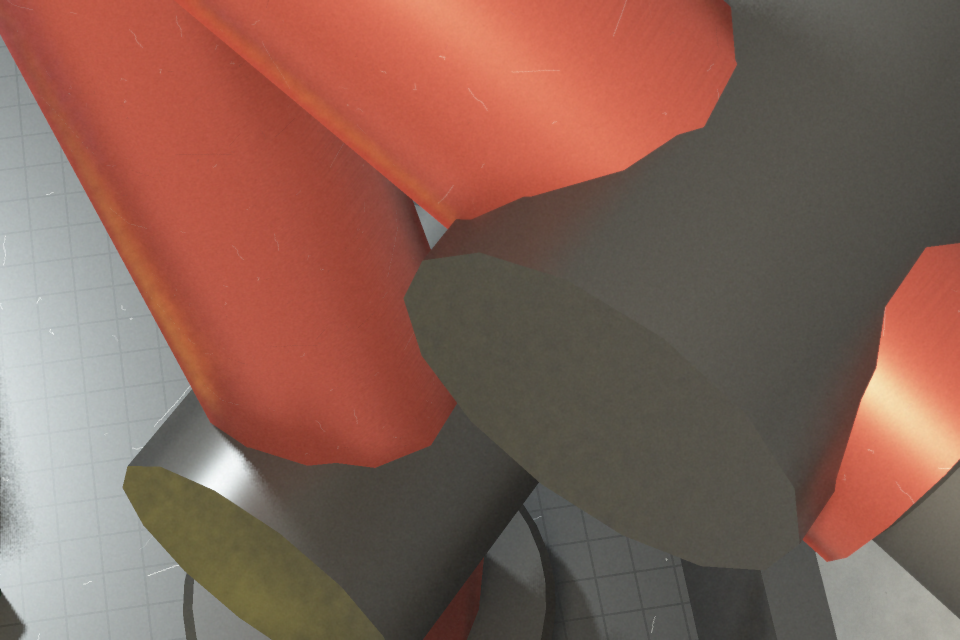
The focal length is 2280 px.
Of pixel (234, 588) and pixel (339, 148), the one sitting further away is pixel (234, 588).
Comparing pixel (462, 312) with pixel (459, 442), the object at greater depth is pixel (459, 442).
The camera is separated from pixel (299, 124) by 58.4 centimetres.
